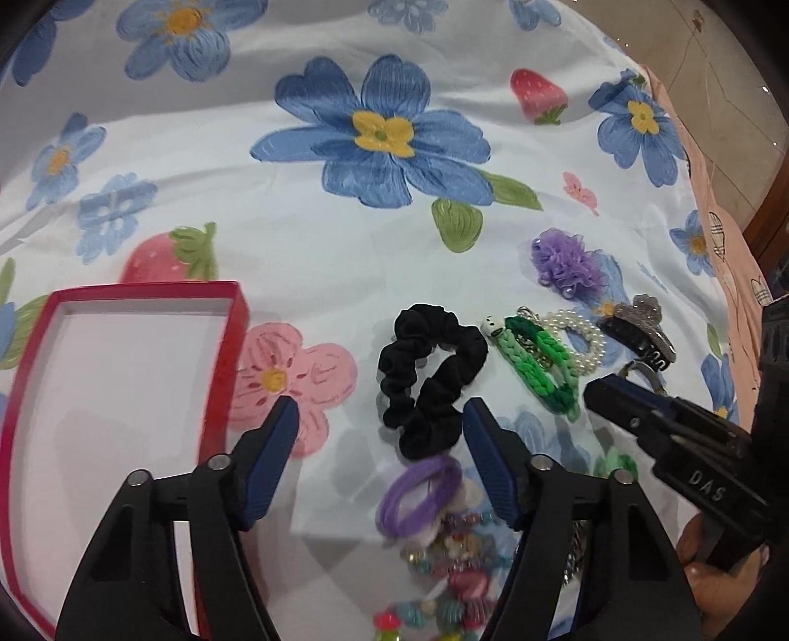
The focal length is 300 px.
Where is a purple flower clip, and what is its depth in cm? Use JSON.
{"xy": [560, 259], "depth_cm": 23.1}
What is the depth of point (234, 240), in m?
0.20
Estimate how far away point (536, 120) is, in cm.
35.3
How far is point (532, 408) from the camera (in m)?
0.17
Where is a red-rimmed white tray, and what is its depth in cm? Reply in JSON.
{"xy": [124, 381], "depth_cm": 14.3}
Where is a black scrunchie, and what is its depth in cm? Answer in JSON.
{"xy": [431, 421], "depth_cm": 14.4}
